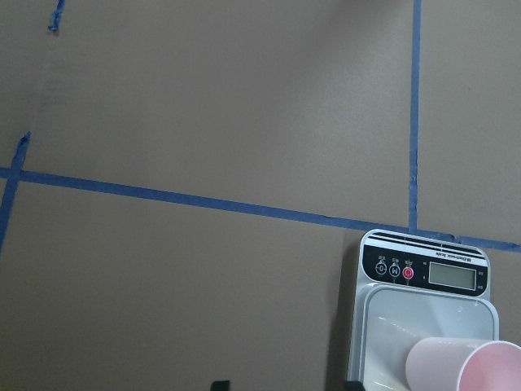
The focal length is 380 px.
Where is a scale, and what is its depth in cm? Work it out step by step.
Location: (422, 288)
Edge pixels: (354, 308), (498, 322)
Apparent size = sqrt((498 - 354)**2 + (322 - 308)**2) = 145 px
Physical size ~ 14.7 cm
Distance = focal length * physical size / apparent size = 380 * 14.7 / 145 = 38.5 cm
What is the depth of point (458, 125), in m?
0.447
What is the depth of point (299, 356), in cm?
36.5
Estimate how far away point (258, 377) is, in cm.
35.5
